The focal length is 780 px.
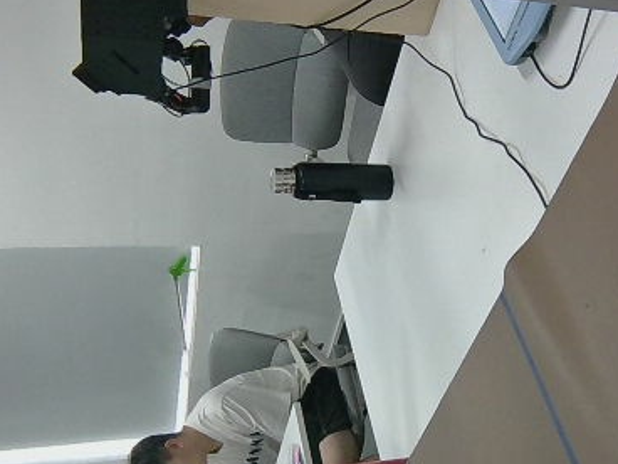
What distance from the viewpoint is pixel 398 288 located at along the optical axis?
145.6cm

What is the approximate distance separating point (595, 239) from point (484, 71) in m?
0.501

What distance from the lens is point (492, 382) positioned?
871 mm

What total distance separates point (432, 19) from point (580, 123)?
1.544 ft

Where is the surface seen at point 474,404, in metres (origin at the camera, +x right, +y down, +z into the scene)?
(0.200, 0.209, 0.919)

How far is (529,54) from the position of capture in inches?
38.89

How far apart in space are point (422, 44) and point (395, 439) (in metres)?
0.736

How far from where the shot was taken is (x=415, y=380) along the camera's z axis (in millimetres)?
1372

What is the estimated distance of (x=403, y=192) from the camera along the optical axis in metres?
1.427

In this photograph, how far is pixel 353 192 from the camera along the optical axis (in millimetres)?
1467

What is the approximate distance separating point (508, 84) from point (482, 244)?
0.762 ft

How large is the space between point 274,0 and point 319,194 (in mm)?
371

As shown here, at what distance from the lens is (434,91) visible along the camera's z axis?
4.252 feet

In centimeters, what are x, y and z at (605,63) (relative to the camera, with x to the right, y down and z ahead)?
(32.5, -18.7, 83.4)

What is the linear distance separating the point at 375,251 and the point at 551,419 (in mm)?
853

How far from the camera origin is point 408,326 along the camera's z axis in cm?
140.8

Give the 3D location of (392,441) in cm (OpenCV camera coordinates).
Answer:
(16.2, 41.0, 149.6)

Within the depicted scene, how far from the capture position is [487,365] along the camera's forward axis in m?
0.884
